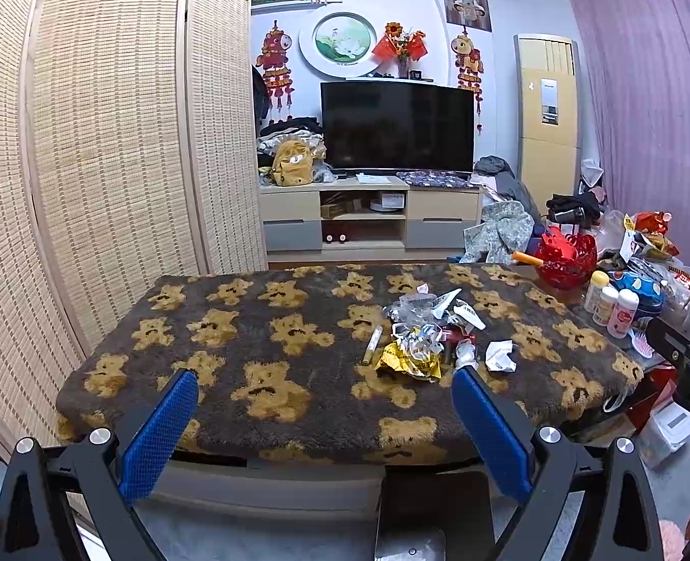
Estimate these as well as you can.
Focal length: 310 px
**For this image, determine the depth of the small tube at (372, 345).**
21.2 inches.

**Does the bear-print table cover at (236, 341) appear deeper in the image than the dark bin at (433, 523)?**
Yep.

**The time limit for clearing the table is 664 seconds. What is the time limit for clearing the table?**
664 seconds

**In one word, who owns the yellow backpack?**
Unknown

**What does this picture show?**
A living room with a pile of wrappers and scraps on a cloth-covered table, seen between two blue-padded gripper jaws, with a television on a cabinet behind.

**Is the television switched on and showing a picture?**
No, the television's screen is black.

